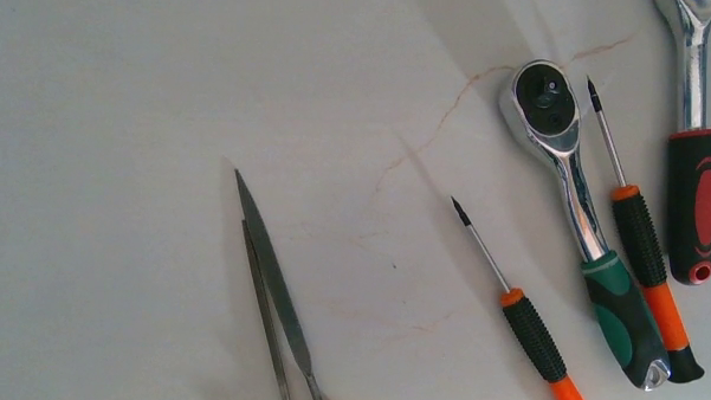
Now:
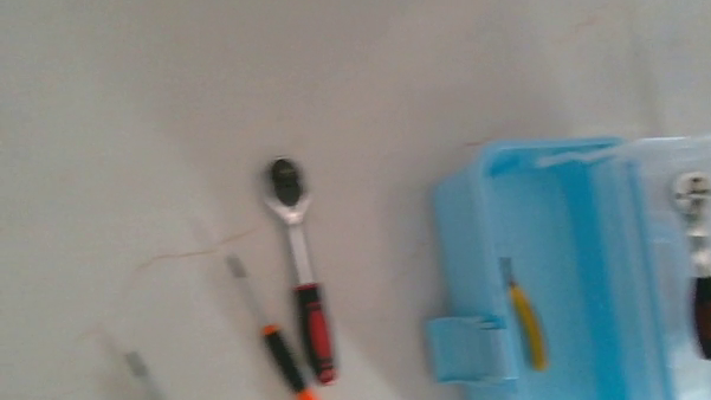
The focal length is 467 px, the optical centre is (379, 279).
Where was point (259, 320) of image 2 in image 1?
[612, 176]
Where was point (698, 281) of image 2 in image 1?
out of view
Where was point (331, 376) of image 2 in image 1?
[709, 272]
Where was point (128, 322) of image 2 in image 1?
[450, 155]
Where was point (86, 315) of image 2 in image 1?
[403, 138]
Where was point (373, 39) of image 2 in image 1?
out of view
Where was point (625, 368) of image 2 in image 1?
out of view
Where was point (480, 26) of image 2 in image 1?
out of view
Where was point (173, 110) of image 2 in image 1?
out of view
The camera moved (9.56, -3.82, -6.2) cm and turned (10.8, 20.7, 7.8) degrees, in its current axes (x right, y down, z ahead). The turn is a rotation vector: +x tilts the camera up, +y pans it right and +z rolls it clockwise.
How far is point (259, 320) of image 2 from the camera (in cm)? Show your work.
In image 1: (612, 176)
Lens distortion: small
With the camera's turn undone = (612, 176) rotated by (-10.8, -20.7, -7.8) degrees = (415, 256)
Parallax in x = 415 − 259 = 156 px
Pixels from centre = 415 − 379 = 36 px
Depth = (focal length × move right − pixels from centre × move ahead) / parallax = (467 × 9.56 − 36 × (-6.2)) / 156 = (4464.52 − (-223.2)) / 156 = 4687.72 / 156 = 30.0 cm
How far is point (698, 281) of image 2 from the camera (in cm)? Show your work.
In image 1: out of view, so can't triangulate
Depth ≈ 35.5 cm
